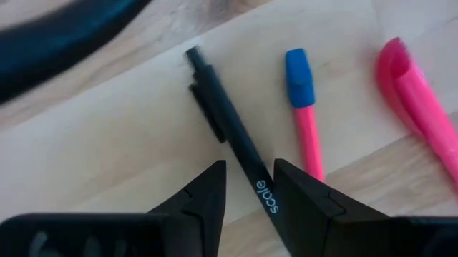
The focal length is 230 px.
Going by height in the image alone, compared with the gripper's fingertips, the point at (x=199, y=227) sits lower.
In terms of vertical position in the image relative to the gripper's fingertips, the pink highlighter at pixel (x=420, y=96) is further up.
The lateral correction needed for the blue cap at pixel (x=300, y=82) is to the right.
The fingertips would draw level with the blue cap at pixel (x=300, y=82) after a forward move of 0.7 cm.
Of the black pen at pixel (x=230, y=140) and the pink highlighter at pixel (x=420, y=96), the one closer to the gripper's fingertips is the black pen.
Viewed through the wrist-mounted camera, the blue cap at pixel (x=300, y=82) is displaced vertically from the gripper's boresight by 4.1 cm up.
